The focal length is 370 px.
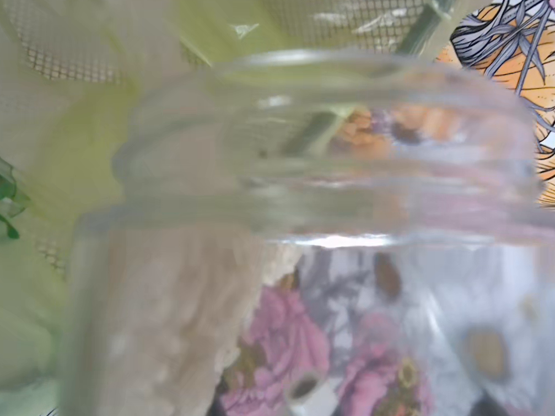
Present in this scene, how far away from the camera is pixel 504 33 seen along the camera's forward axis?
34.3cm

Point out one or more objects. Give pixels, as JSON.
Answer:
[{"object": "jar", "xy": [325, 249]}]

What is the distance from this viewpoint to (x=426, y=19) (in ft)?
0.494

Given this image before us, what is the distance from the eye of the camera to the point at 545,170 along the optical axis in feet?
1.289

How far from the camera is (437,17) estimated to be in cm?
14.9

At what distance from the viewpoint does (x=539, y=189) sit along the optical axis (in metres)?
0.413

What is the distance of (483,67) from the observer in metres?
0.381
